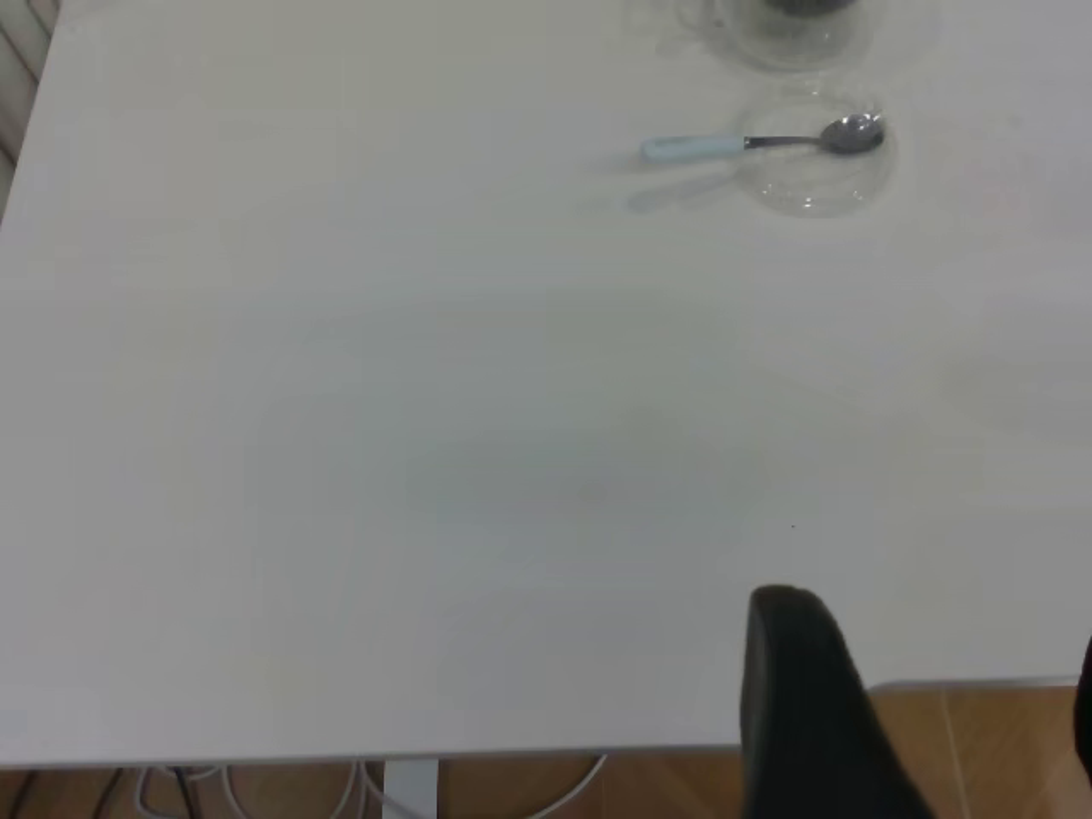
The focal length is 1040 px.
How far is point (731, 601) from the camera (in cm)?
46.8
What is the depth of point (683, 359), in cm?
52.2
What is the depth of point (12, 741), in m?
0.45
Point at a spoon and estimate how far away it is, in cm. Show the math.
Pixel: (859, 132)
Edge pixels: (645, 160), (882, 130)
Size in pixels = sqrt((882 - 645)**2 + (160 - 130)**2) = 239 px
Real size ~ 13.1 cm
Depth = focal length * real size / size in pixels = 1040 * 13.1 / 239 = 57.0 cm
